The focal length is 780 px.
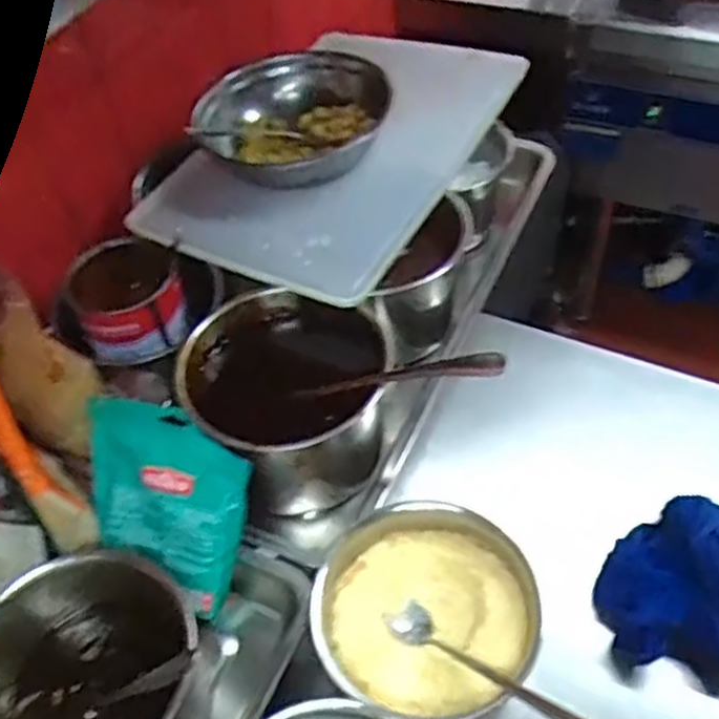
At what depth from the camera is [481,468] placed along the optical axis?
2.962 ft

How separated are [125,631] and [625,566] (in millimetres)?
401

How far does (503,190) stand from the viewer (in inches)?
37.47

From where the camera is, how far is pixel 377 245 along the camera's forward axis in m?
0.757

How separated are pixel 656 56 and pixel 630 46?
0.147 ft

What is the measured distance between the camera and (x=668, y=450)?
2.702ft

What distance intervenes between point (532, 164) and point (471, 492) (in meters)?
0.403

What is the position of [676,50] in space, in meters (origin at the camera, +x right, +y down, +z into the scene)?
(0.506, -0.492, 1.240)

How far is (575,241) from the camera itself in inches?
70.60

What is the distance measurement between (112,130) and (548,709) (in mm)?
697

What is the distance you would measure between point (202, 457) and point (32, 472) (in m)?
0.118

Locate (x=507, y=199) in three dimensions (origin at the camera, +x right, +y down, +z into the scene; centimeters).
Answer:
(18.2, -19.6, 95.6)

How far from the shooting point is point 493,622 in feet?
1.799

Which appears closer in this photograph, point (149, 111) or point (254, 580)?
point (254, 580)

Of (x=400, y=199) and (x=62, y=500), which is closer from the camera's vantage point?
(x=62, y=500)

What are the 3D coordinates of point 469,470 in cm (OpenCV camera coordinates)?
(12.9, 13.0, 90.7)

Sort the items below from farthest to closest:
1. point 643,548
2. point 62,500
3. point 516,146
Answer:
point 516,146 → point 643,548 → point 62,500

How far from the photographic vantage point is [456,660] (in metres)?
0.546

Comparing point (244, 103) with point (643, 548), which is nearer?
point (643, 548)

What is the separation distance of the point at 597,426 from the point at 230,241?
43.6 cm

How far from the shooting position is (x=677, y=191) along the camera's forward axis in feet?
4.934

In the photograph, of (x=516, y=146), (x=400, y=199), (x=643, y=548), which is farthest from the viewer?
(x=516, y=146)

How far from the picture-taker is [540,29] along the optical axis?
1264 mm
